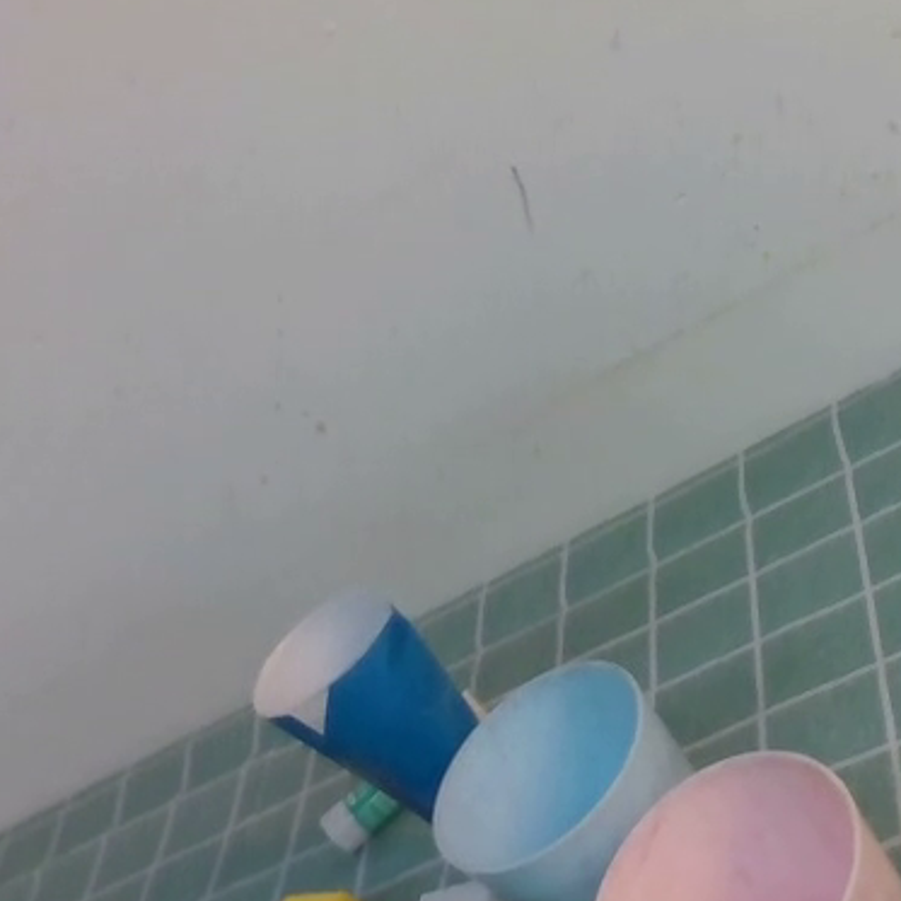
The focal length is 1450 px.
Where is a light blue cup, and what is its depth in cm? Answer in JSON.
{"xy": [568, 762], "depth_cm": 44.1}
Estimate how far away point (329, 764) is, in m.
0.615
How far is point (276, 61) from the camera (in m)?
0.509
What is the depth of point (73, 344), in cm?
58.1
